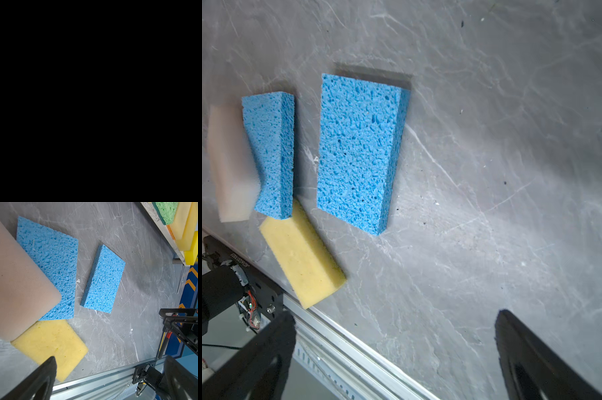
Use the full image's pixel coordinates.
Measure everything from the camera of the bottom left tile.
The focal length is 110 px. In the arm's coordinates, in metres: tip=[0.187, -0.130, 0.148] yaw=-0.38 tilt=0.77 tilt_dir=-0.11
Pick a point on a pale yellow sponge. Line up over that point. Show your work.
Pale yellow sponge: pixel (52, 344)
Going straight down, the gripper lands at: (62, 320)
Offset right in the picture ≈ -0.014 m
Offset up in the picture ≈ -0.040 m
Picture right, in the arm's axes = (cos(yaw), sin(yaw)) = (cos(-0.38), sin(-0.38)) = (0.929, -0.371)
Picture up, in the arm's axes = (-sin(yaw), cos(yaw)) = (0.371, 0.929)
Move = offset right × picture right + offset up × picture up = -0.014 × (0.929, -0.371) + (-0.040) × (0.371, 0.929) = (-0.028, -0.032) m
New position = tip + move = (0.187, -0.130) + (-0.028, -0.032) = (0.159, -0.162) m
Distance to move = √((-0.028)² + (-0.032)²) = 0.043 m
Lined up already (within 0.02 m)? 0.043 ≥ 0.02, so no
